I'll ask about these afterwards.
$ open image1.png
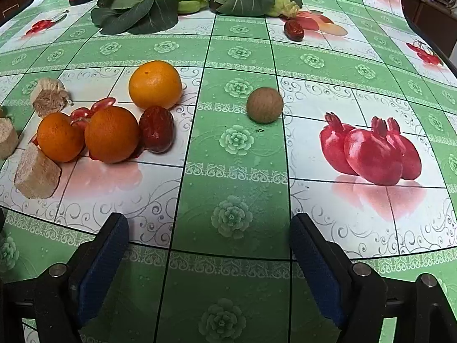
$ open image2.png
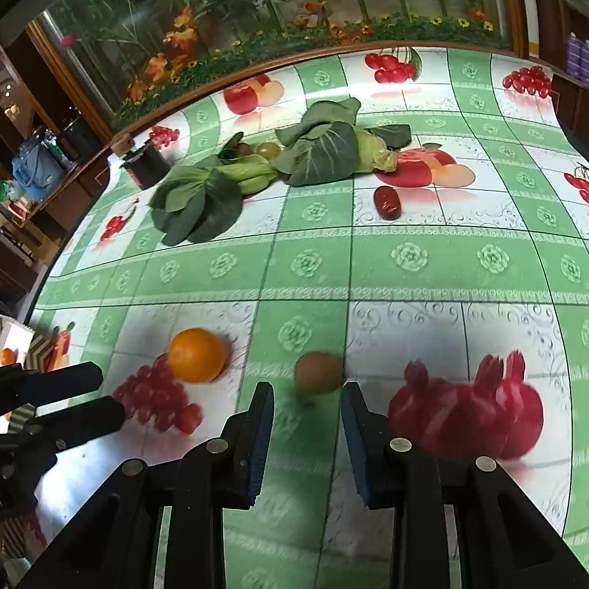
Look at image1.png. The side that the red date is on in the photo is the left.
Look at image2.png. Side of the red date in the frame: right.
